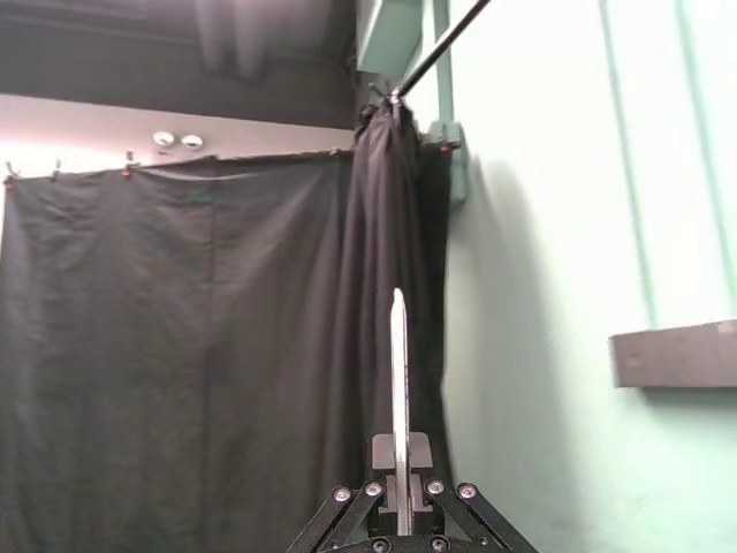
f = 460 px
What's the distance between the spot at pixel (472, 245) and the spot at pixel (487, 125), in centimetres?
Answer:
34.8 cm
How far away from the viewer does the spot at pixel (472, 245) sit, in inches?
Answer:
52.8 in
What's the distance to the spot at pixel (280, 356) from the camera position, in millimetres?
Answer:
1250 mm
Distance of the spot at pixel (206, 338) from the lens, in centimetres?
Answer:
127.3 cm
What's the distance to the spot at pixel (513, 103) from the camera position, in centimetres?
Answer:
117.1 cm
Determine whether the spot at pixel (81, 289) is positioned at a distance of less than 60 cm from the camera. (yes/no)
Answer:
no
